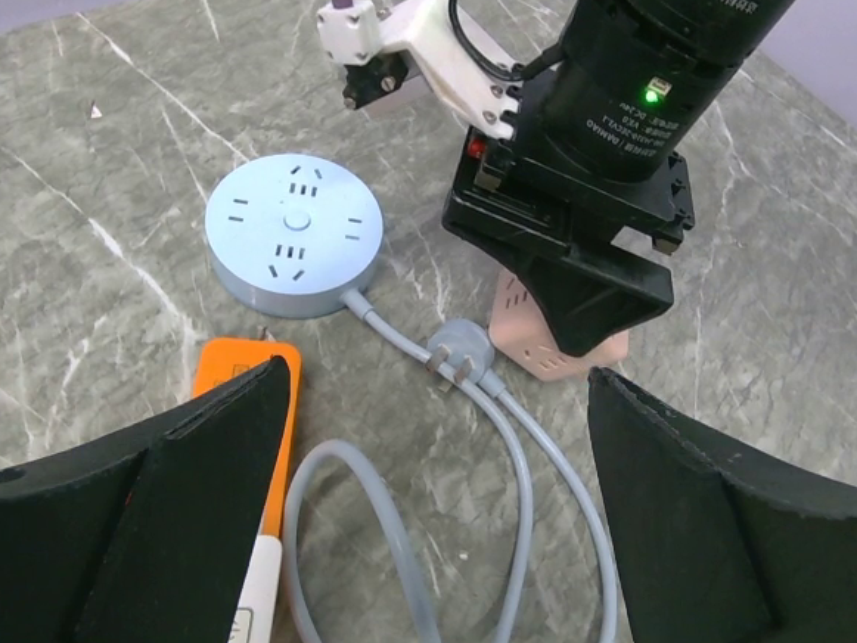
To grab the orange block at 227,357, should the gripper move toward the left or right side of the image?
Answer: left
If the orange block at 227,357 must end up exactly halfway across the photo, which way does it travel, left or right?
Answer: right
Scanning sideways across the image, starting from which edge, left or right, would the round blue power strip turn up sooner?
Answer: left
